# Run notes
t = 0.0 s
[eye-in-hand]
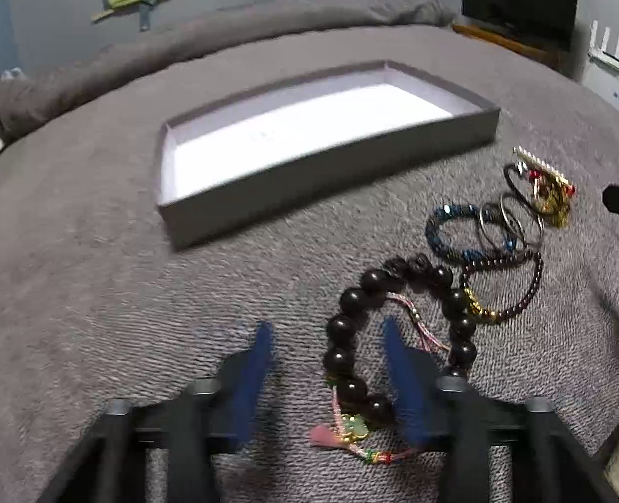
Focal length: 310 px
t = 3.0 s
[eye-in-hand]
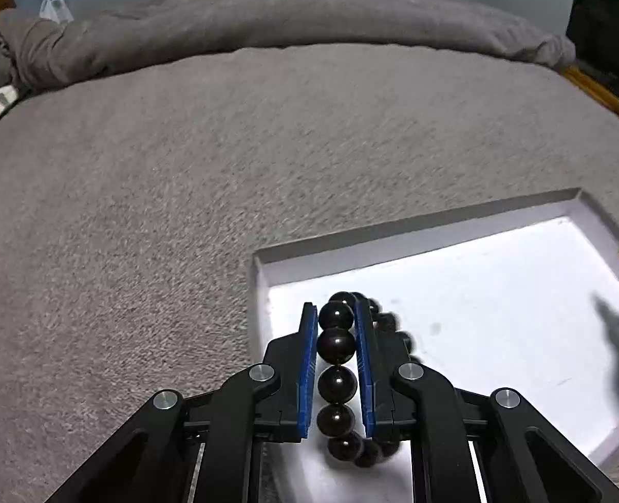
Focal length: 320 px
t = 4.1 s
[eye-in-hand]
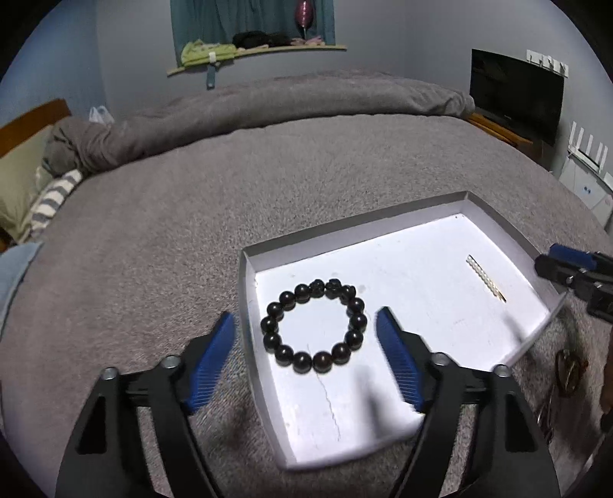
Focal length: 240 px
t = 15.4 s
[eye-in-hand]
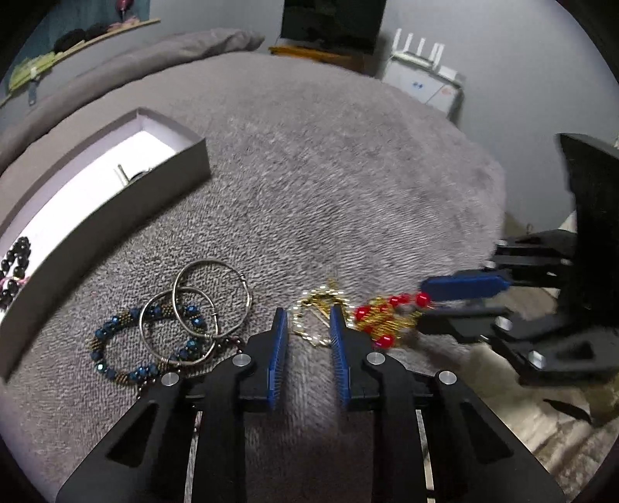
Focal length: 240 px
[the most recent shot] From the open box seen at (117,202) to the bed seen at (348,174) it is one hundred ninety-one millimetres.
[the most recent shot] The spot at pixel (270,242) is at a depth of one hundred fifty-six millimetres.
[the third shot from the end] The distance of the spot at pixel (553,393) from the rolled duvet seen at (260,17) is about seven hundred seven millimetres.
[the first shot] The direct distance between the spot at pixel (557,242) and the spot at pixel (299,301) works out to one hundred ninety-five millimetres.
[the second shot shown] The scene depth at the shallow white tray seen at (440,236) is two hundred three millimetres.
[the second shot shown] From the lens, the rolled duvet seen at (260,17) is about five hundred millimetres away.
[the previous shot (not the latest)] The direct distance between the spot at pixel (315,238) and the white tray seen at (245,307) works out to ninety-five millimetres.
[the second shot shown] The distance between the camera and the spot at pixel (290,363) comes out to eighty-five millimetres.
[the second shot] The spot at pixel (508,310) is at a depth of one hundred seventy-seven millimetres.
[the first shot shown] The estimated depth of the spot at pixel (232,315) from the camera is one hundred fifty millimetres.
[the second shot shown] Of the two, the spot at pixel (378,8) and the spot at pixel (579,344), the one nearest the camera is the spot at pixel (579,344).
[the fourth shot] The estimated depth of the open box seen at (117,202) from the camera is one hundred twelve millimetres.
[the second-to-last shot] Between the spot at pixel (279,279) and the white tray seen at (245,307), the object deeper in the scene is the spot at pixel (279,279).
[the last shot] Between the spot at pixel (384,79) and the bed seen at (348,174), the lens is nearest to the bed seen at (348,174).
